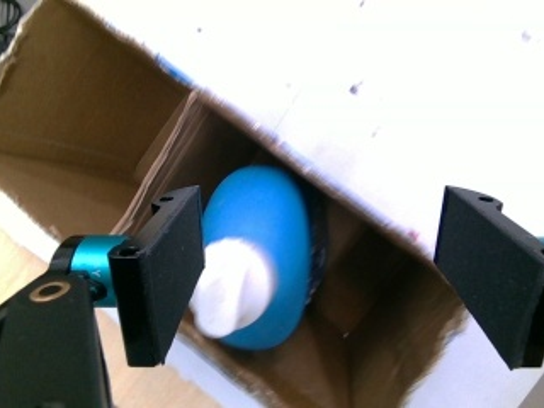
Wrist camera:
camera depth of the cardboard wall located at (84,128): 26 centimetres.
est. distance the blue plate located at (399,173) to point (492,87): No blue plate in this image.
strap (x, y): No strap in this image.
